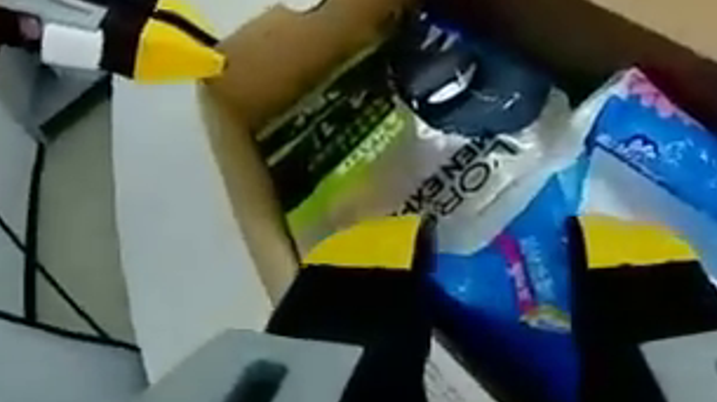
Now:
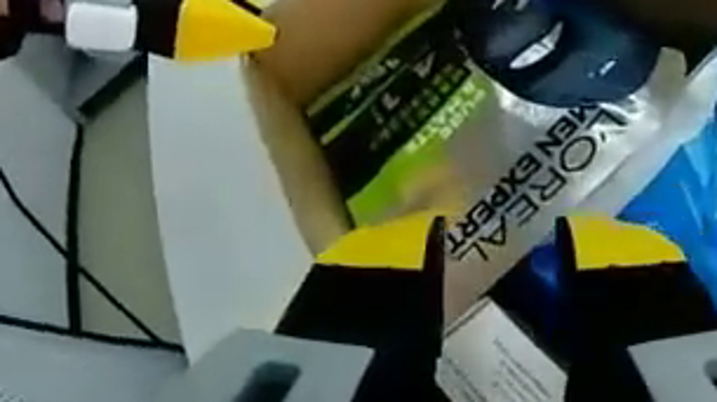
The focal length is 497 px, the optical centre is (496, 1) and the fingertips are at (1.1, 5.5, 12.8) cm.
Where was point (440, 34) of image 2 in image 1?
[376, 70]
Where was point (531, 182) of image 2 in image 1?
[435, 199]
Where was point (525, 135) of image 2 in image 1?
[434, 159]
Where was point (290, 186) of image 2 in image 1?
[238, 202]
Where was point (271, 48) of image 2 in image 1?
[222, 76]
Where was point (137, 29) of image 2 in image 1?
[103, 51]
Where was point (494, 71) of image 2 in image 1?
[415, 105]
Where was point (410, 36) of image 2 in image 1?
[351, 71]
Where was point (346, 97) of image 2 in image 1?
[291, 124]
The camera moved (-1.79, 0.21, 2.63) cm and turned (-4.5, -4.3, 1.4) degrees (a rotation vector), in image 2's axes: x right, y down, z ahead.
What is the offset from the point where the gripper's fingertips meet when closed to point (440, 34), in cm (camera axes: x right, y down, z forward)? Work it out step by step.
In image 1: (376, 70)
Lens distortion: too large to triangulate
Depth ~ 23.5 cm
Right of the camera = (x - centre x) * depth / focal length = (440 - 496) * 23.5 / 497 = -2.6 cm
Down from the camera = (y - centre y) * depth / focal length = (34 - 1) * 23.5 / 497 = 1.6 cm
Offset = (right, down, depth) - fingertips = (-2.6, 1.6, 23.5) - (1.1, 5.5, 12.8) = (-3.7, -3.9, 10.7) cm
If I closed now, would that point be between the fingertips? no
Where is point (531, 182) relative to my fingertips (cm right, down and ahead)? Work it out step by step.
In image 1: (435, 199)
Lens distortion: too large to triangulate
Depth ~ 14.1 cm
Right of the camera ~ 1.1 cm
Down from the camera ~ 5.4 cm
Offset = (right, down, depth) - fingertips = (1.1, 5.4, 14.1) - (1.1, 5.5, 12.8) = (0.0, -0.1, 1.3) cm
If I closed now, would that point be between the fingertips? maybe
